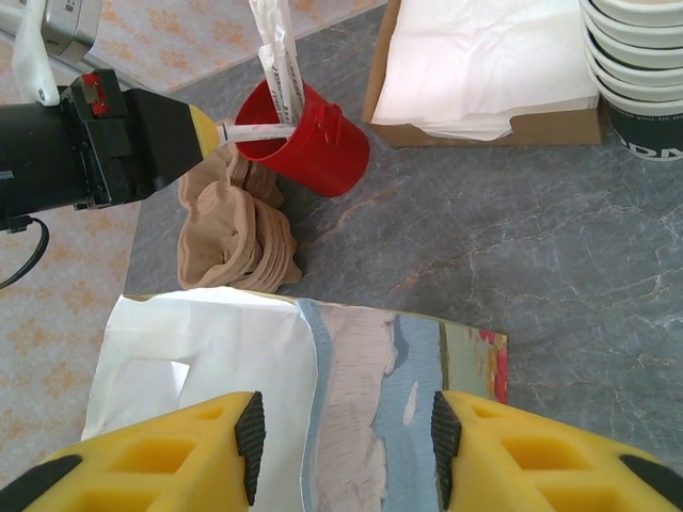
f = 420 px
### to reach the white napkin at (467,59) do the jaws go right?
Yep

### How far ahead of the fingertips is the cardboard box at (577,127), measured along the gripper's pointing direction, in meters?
Roughly 0.264 m

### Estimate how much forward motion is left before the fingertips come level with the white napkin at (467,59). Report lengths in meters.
Roughly 0.346 m

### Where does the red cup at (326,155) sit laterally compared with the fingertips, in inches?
0.8 in to the left

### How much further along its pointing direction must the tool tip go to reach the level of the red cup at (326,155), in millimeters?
Roughly 352 mm

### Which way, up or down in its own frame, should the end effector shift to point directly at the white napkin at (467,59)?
Up

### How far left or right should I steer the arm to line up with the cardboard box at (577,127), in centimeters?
18.0 cm to the right

